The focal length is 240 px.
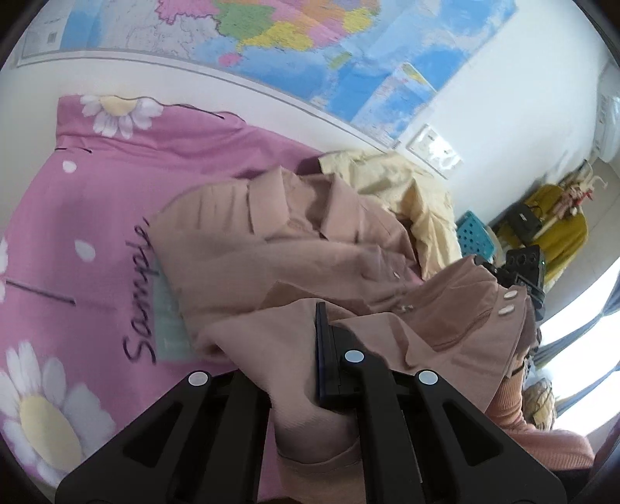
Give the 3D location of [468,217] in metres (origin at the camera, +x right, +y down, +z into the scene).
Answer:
(0.657, -0.140, 0.830)

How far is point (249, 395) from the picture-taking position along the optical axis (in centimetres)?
6.5

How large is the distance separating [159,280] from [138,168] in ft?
0.615

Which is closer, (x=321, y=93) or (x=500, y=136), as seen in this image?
(x=321, y=93)

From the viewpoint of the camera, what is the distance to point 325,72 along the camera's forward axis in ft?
1.102

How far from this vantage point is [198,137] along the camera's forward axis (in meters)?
0.347

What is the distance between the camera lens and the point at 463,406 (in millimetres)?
52

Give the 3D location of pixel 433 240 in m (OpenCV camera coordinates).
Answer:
(0.259, -0.022, 0.457)

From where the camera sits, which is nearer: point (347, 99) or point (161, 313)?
point (161, 313)

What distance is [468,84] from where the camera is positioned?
38.3 cm

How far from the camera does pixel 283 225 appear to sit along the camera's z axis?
0.321 m

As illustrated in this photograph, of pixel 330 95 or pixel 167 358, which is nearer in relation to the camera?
pixel 167 358

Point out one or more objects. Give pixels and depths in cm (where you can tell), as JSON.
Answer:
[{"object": "dusty-pink button shirt", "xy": [310, 248]}, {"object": "blue crate", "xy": [474, 236], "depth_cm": 80.9}, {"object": "pink daisy-print bed sheet", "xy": [78, 202]}]

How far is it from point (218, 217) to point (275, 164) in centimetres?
22.7

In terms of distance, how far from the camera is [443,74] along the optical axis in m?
0.359

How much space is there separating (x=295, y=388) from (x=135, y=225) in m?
0.271

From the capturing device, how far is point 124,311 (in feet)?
0.592

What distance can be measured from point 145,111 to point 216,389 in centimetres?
40.8
